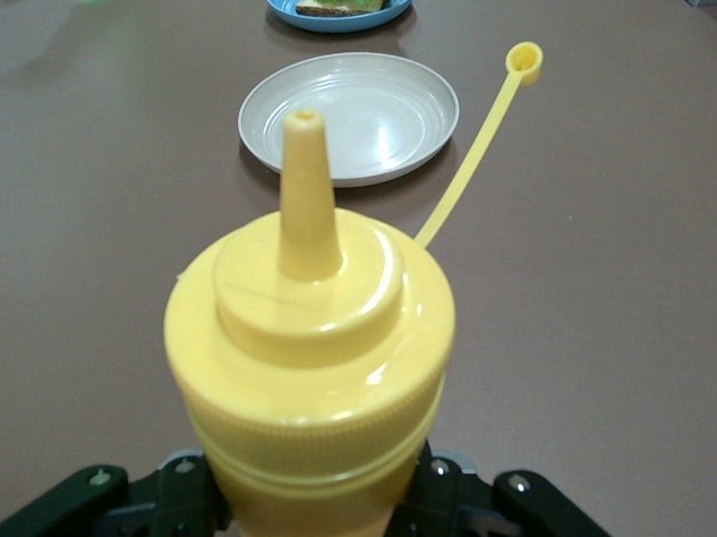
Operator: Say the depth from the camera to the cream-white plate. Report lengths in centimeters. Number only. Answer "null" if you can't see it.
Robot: 42.1
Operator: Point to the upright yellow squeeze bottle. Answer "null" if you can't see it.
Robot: column 313, row 337
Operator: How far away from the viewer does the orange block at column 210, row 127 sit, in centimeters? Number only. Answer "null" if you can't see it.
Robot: null
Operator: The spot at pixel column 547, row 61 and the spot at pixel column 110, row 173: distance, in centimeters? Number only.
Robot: 45.9
